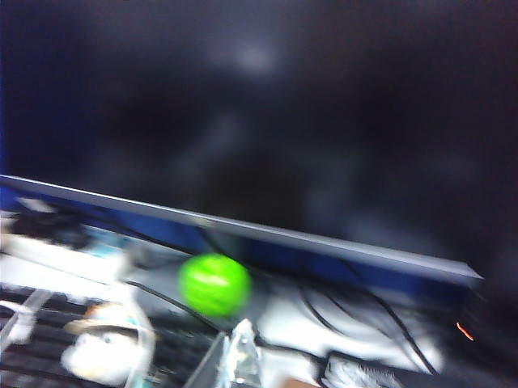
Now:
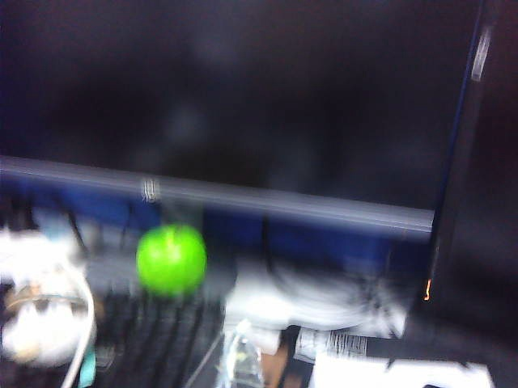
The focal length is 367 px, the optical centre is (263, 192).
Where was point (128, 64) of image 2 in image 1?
[182, 103]
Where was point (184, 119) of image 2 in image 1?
[232, 154]
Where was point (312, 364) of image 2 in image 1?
out of view
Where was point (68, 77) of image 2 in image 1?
[126, 112]
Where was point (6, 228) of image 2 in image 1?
[61, 243]
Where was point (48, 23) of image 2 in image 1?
[110, 63]
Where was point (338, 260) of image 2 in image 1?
[374, 287]
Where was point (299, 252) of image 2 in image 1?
[334, 277]
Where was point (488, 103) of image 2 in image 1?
out of view
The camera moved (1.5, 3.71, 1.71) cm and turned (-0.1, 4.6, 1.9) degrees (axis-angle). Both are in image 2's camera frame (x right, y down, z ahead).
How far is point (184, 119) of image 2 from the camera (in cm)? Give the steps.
Match in image 1: (232, 154)
Lens distortion: small
With the camera's turn undone = (232, 154) rotated by (0.1, -4.6, -1.9) degrees = (201, 155)
Disparity in y = 155 - 119 = 36 px
Pixels from centre = 155 - 192 = -37 px
Depth = (focal length * move down - pixels from centre * move ahead) / disparity = (367 * 3.71 - (-37) * 1.71) / 36 = (1361.57 - (-63.27)) / 36 = 1424.84 / 36 = 39.6 cm
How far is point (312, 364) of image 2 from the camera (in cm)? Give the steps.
Match in image 1: out of view, so can't triangulate
Depth ~ 33.0 cm
